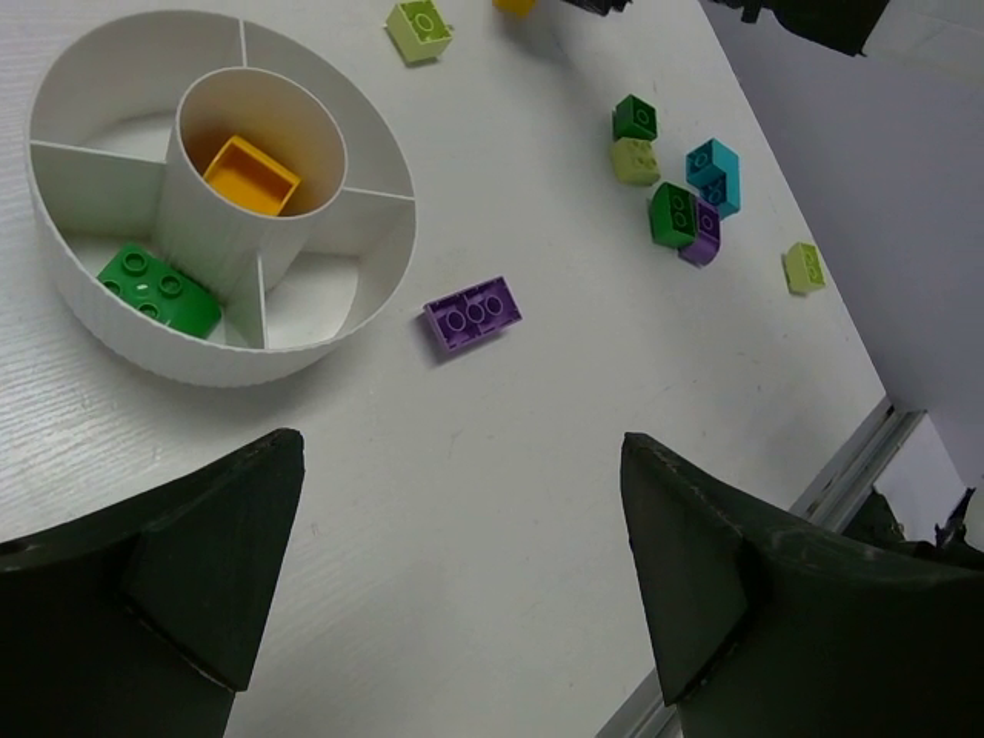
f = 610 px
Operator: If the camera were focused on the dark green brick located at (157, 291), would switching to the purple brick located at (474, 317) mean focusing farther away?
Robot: yes
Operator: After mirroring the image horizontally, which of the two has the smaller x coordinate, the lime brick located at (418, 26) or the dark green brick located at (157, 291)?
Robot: the lime brick
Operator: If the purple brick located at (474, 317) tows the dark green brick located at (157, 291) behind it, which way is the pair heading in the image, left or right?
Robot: right
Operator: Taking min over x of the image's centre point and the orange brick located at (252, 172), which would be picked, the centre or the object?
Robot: the object
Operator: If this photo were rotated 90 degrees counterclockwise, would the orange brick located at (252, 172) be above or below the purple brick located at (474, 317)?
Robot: below
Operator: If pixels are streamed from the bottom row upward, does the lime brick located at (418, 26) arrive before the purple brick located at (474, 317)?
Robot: no
